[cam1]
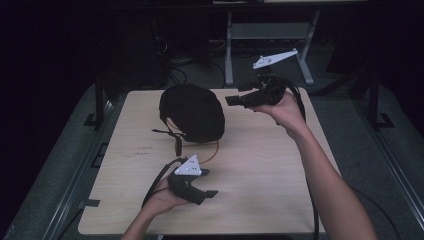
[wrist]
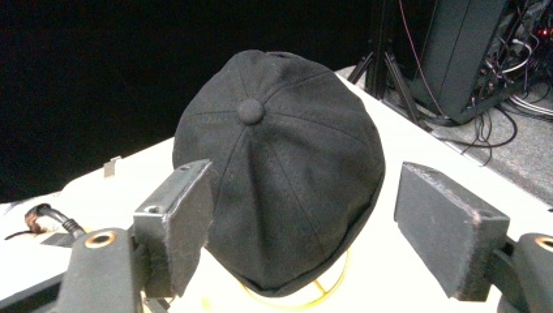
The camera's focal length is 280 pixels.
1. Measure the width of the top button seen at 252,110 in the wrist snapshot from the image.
approximately 1.6 cm
